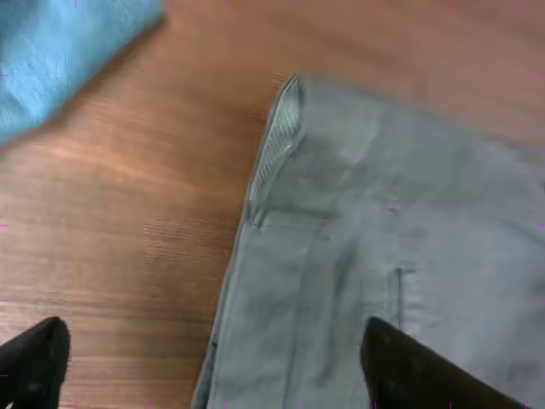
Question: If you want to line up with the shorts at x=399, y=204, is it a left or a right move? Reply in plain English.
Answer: That's right.

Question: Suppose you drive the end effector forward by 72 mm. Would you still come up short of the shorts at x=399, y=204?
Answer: yes

